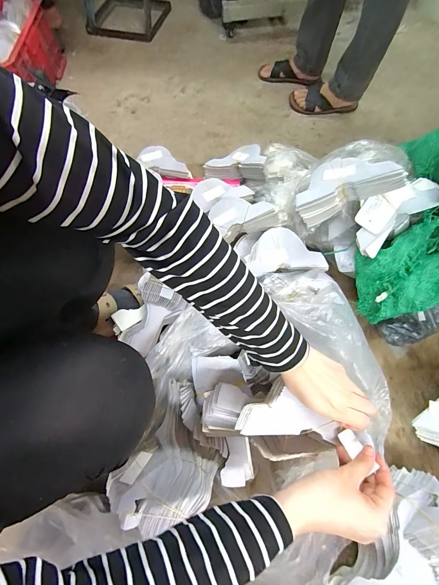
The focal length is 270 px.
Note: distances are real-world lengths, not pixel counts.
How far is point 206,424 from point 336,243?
0.42 meters

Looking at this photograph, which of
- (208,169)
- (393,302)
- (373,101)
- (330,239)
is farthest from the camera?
(373,101)

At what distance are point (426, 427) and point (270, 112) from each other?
979 mm

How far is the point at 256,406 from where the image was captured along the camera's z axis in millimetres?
364

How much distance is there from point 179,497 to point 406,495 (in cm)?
33.4

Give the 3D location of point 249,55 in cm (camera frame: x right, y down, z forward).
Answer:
(11.3, -88.5, 100.4)

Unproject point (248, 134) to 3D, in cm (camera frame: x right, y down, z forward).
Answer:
(9.5, -51.5, 87.3)

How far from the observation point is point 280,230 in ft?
1.70

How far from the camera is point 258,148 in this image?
0.65 m

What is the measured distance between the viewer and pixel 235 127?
2.909 ft

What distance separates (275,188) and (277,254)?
0.644 feet

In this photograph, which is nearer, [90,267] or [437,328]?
[90,267]

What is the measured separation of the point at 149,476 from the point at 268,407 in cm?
20.2

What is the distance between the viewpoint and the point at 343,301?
42.3cm

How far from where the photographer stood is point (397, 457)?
0.47 meters

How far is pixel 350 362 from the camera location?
379 millimetres

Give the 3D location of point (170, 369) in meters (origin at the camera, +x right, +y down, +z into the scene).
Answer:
(-0.090, 0.142, 0.495)

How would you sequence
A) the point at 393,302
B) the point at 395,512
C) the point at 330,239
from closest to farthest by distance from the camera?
the point at 395,512, the point at 393,302, the point at 330,239

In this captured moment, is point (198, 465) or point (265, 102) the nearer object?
point (198, 465)

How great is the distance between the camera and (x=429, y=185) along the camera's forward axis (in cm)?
47.3

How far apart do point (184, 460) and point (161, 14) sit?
1.54 m

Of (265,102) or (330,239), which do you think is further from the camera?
(265,102)

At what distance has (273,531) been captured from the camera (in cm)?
25.9
